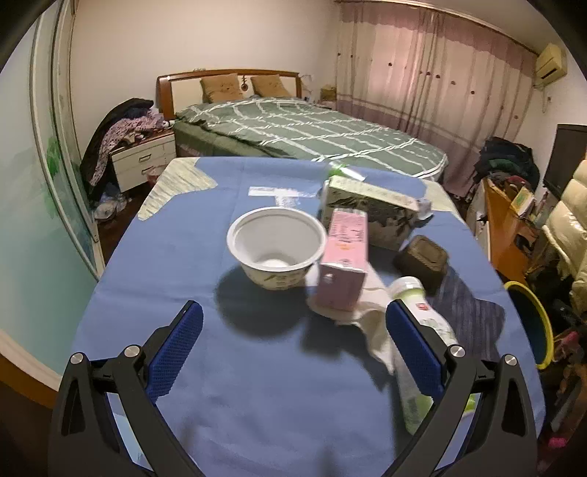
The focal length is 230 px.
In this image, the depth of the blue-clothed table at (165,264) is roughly 23.8 centimeters.
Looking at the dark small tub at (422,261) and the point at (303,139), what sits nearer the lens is the dark small tub at (422,261).
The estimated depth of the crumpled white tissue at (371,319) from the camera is 18.2 centimeters.
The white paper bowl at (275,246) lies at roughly 26.3 centimeters from the camera.
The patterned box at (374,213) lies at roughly 26.8 centimeters from the camera.
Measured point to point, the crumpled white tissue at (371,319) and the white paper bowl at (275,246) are 13.5 centimeters apart.
